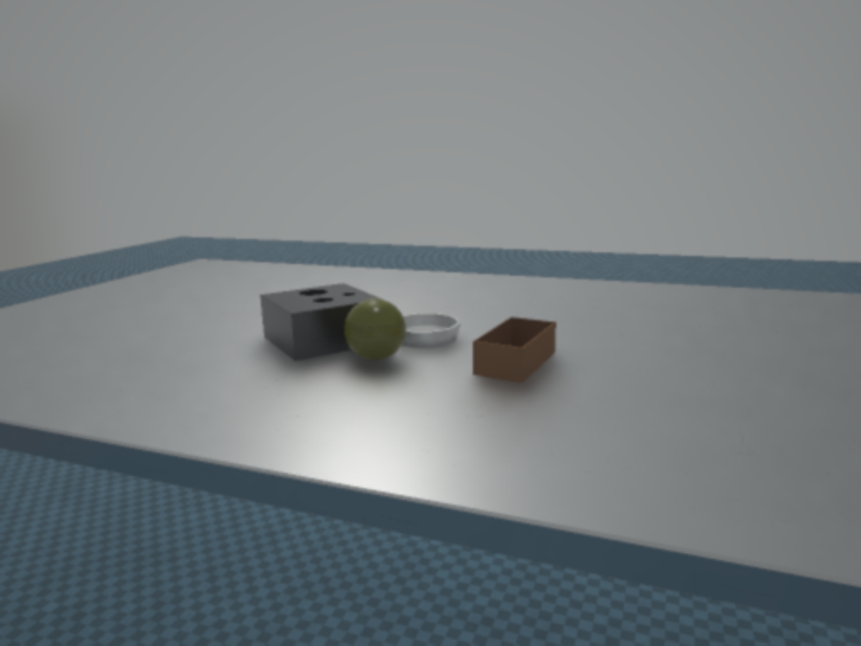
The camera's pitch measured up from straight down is 74°.
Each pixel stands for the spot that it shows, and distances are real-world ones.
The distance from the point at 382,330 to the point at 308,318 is 9.1 centimeters.
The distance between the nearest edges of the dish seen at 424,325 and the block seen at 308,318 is 0.8 centimeters.
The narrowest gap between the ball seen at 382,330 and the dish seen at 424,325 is 1.6 centimeters.
